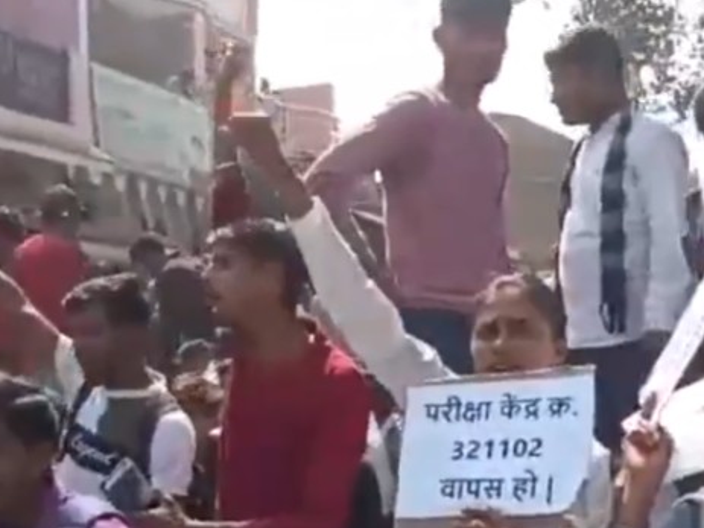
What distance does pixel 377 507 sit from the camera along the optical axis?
243 inches

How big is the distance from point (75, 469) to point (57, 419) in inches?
42.7

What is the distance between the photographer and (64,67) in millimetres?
24148

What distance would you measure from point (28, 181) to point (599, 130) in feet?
60.6

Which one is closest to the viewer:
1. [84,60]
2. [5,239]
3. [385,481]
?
[385,481]

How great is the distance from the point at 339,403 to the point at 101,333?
1.46m

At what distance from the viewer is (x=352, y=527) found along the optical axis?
614cm

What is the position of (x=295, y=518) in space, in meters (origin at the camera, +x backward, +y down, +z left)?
(-4.22, 0.52, 0.12)

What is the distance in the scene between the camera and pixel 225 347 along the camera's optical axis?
17.0 ft

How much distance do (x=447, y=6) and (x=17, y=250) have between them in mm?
3139

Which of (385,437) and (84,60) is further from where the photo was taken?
(84,60)

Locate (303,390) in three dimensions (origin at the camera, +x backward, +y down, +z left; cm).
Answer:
(-430, 26, 10)

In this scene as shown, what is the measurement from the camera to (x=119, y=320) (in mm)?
5597

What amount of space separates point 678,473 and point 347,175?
4.41 ft

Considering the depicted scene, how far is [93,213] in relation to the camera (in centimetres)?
2313

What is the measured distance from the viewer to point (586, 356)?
16.5 feet

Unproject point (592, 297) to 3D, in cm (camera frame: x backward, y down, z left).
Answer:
(-500, 8, -58)

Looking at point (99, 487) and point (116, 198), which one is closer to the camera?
point (99, 487)

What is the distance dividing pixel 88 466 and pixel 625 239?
4.68 ft

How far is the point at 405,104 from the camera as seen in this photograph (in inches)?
199

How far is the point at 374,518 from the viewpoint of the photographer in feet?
20.3

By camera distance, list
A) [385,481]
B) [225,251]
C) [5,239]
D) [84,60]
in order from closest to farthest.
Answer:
[225,251] < [385,481] < [5,239] < [84,60]

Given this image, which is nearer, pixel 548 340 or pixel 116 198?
pixel 548 340
